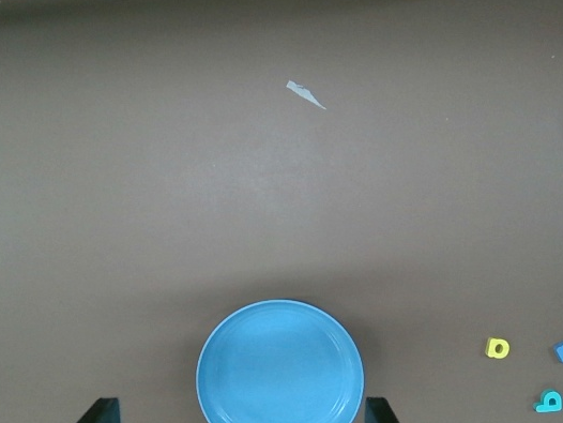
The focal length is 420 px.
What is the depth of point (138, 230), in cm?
49.8
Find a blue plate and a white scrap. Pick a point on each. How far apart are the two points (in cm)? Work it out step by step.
Blue plate: pixel (279, 381), depth ≈ 50.6 cm
White scrap: pixel (299, 89), depth ≈ 48.3 cm
Gap across the image ≈ 34.9 cm
Depth gap = 50.6 - 48.3 = 2.3 cm
Distance = √(gap across the image² + depth gap²) = √(34.9² + 2.3²) = 35.0 cm
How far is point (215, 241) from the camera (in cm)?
49.8
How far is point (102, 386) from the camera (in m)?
0.513
